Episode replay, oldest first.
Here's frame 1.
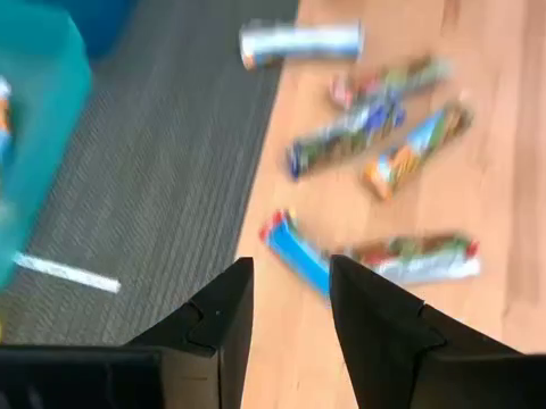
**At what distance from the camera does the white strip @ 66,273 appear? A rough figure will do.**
0.32 meters.

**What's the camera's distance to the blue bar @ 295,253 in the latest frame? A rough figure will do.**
0.32 meters.

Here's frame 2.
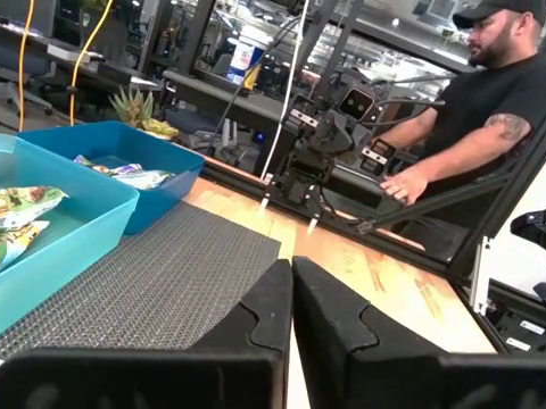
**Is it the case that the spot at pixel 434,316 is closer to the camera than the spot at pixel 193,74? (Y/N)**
Y.

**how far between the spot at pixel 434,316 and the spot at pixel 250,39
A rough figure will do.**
1.16 meters.

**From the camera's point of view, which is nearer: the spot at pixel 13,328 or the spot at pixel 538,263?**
The spot at pixel 13,328.

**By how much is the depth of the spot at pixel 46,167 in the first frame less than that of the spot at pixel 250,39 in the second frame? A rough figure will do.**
1.05 meters.

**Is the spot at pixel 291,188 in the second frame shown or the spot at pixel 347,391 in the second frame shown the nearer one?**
The spot at pixel 347,391 in the second frame shown.

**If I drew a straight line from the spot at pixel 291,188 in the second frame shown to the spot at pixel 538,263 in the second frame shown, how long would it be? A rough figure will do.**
0.57 meters.

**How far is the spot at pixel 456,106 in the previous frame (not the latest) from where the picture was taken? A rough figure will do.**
0.38 meters.

